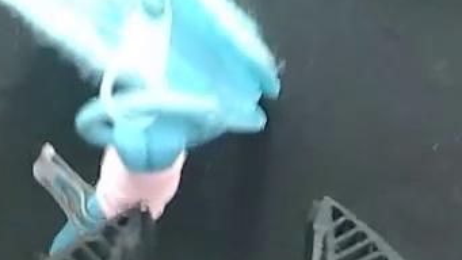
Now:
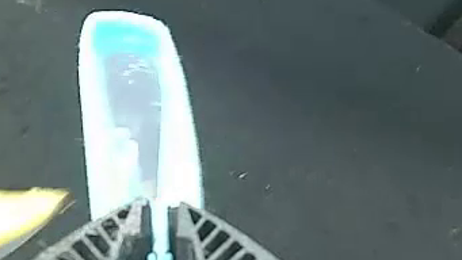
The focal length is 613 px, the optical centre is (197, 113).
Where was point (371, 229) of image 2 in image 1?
[359, 56]
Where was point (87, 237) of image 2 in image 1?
on the gripper
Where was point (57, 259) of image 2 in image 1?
on the gripper
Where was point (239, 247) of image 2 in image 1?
on the gripper
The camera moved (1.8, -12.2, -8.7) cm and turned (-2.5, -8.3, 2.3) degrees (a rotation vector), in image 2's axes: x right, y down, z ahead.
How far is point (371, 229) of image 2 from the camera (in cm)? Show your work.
In image 1: (359, 56)
Lens distortion: small
Without the rotation = (359, 56) rotated by (2.5, 8.3, -2.3) degrees = (457, 17)
Disparity in y = 17 - 229 = -212 px
Pixels from centre = 17 - 113 = -96 px
Depth = (focal length * move down - pixels from centre * move ahead) / disparity = (613 * (-12.2) - (-96) * (-8.7)) / (-212) = (-7478.6 - 835.2) / (-212) = -8313.8 / (-212) = 39.2 cm
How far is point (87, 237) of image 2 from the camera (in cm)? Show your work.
In image 1: it moves with the camera, so can't triangulate
Estimated depth ~ 12.0 cm
